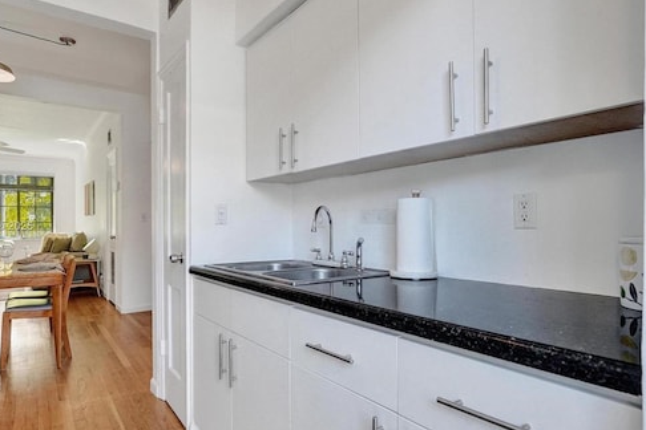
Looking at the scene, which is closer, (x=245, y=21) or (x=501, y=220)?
(x=501, y=220)

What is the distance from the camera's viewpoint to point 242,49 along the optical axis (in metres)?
2.29

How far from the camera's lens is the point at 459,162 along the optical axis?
5.20ft

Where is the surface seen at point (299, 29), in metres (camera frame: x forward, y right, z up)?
(1.87, -0.11, 0.86)

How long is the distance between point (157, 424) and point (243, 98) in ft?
6.28

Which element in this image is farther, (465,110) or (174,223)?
(174,223)

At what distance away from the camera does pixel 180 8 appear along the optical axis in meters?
2.24

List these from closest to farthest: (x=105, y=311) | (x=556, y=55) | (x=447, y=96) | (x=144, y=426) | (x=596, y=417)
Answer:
(x=596, y=417), (x=556, y=55), (x=447, y=96), (x=144, y=426), (x=105, y=311)

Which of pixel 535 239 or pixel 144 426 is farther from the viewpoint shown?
pixel 144 426

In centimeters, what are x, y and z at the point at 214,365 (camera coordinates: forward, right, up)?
(180, -51, -70)

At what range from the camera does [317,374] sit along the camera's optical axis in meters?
1.22

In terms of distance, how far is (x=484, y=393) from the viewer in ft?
2.62

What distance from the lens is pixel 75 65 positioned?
4.05 m

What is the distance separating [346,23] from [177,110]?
1.15 m

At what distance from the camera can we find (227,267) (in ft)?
6.43

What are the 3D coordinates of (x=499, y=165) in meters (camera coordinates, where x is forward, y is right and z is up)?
(1.47, 0.61, 0.17)

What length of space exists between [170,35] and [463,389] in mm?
2423

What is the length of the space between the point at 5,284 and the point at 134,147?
2.52m

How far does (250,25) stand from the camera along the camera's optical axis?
2.10 m

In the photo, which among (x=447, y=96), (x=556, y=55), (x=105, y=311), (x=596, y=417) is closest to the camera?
(x=596, y=417)

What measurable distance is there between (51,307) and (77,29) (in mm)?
2366

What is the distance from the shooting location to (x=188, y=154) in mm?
2087

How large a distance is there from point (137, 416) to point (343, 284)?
5.57ft
